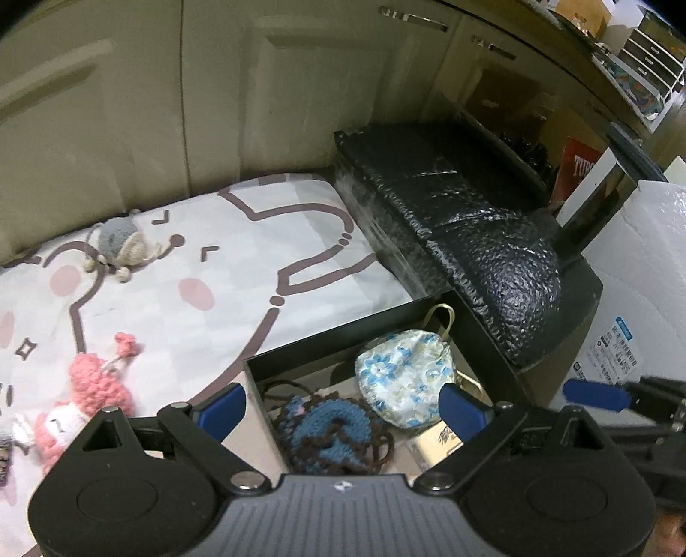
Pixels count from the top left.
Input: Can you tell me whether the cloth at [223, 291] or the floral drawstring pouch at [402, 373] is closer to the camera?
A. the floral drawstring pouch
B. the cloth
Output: A
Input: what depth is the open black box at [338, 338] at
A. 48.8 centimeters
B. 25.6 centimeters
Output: B
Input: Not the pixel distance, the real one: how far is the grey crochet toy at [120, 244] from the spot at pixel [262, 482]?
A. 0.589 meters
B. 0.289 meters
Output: B
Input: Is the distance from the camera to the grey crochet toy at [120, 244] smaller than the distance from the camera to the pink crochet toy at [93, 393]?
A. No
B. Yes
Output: A
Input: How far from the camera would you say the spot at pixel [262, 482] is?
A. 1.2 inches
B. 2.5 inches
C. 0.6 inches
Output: B
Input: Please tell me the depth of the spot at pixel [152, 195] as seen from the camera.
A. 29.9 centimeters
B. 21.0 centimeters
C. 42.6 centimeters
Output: A
